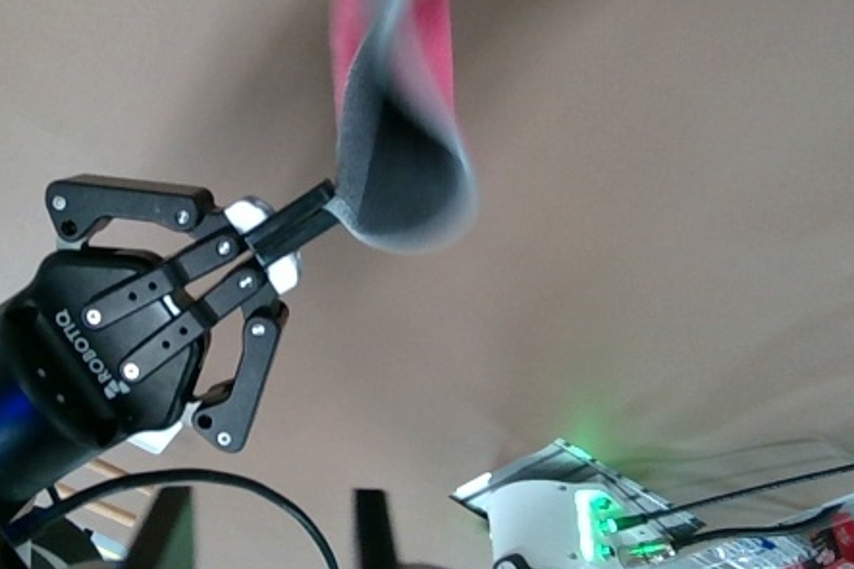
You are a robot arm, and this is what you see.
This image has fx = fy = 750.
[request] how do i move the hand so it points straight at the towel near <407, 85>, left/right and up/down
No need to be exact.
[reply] right: 4 centimeters, up: 11 centimeters
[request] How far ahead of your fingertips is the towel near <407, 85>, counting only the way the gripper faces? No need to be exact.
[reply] 14 centimeters
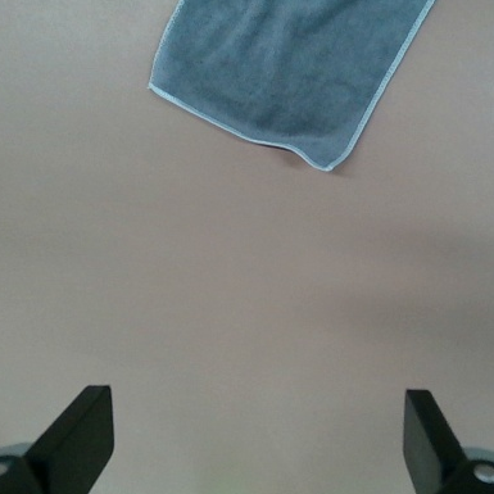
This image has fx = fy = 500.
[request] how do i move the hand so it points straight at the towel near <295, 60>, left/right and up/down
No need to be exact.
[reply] right: 1 centimeter, up: 18 centimeters
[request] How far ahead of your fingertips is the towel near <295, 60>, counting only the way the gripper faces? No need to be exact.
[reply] 38 centimeters
